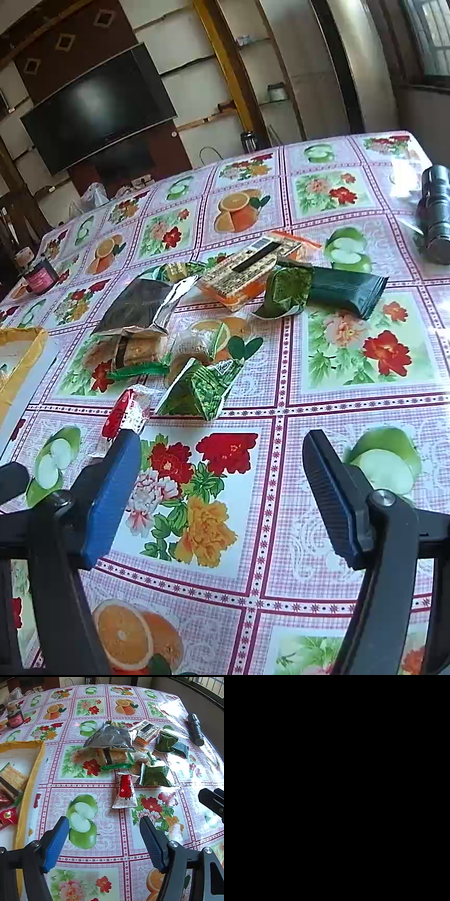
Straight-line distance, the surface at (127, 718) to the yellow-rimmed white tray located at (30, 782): 33 cm.
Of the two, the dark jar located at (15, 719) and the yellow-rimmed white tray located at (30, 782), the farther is the dark jar.
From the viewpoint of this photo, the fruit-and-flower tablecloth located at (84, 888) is 13 cm away.
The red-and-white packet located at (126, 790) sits 20 cm from the camera.
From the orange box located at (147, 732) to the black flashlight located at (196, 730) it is 21 cm.
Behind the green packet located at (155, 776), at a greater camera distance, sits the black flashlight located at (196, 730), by 12 cm.
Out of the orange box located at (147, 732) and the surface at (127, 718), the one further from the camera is the surface at (127, 718).
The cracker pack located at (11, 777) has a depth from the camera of 19 cm.
